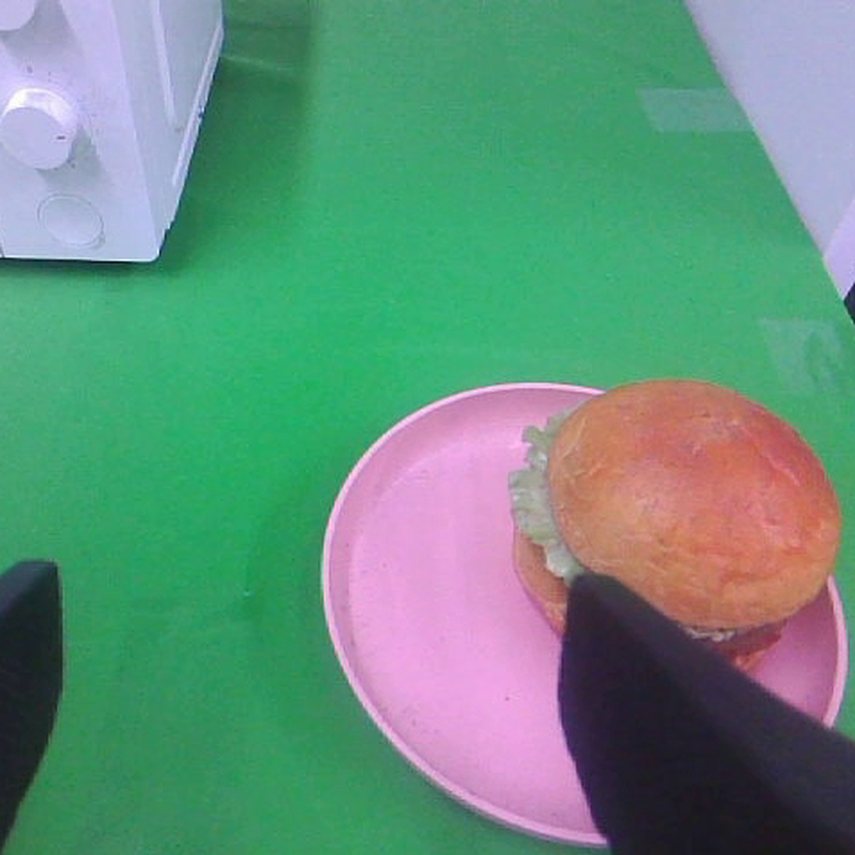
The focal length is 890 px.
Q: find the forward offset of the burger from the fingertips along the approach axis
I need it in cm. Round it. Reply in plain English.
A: Around 16 cm forward.
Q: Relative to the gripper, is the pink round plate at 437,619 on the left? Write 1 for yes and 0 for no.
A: 0
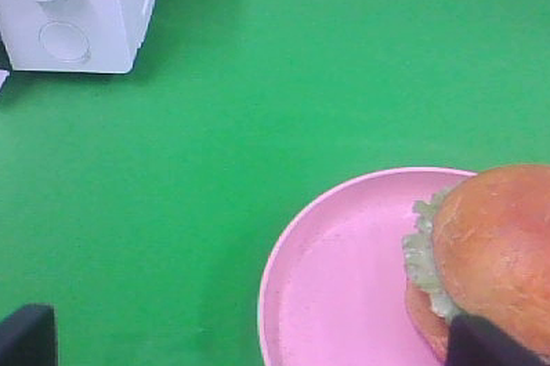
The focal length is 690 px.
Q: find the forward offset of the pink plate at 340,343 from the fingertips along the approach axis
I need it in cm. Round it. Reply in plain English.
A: Around 22 cm forward.
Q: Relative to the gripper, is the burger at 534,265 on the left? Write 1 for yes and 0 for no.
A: 0
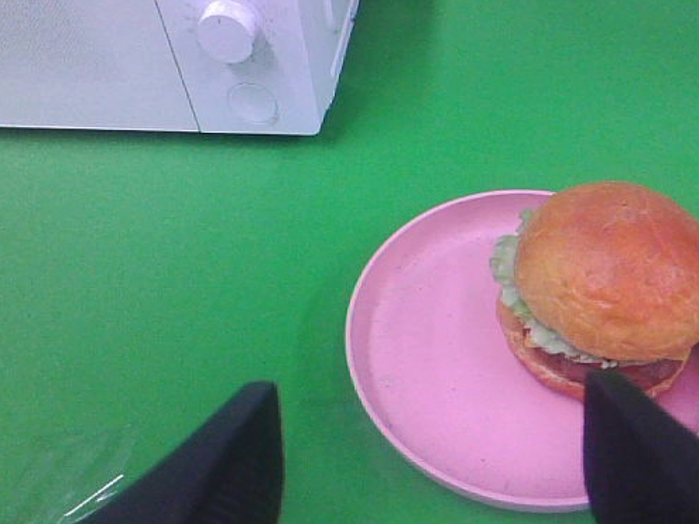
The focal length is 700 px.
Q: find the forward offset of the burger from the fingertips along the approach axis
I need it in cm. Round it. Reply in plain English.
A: Around 19 cm forward.
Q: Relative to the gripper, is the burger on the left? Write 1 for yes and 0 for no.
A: 0
